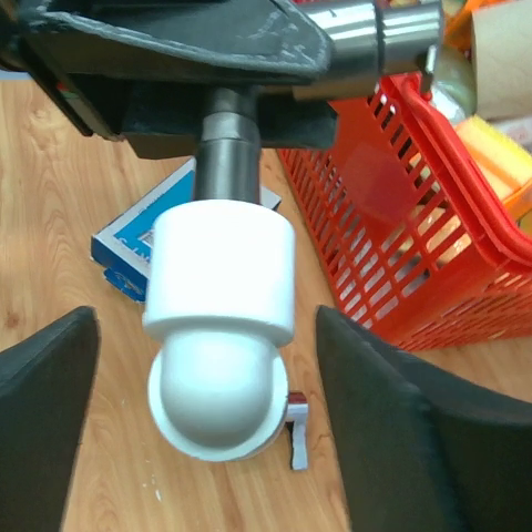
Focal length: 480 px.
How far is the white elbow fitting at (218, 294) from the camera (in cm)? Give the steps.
True size: about 5.7 cm
Edges: (216, 460), (220, 200)
Size in pixels = sqrt((220 - 216)^2 + (460 - 200)^2) = 260 px
Depth = focal length * true size / size in pixels = 480 * 5.7 / 260 = 10.5 cm
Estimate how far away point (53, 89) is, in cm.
16.1
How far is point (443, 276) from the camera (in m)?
0.338
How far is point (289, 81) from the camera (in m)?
0.128
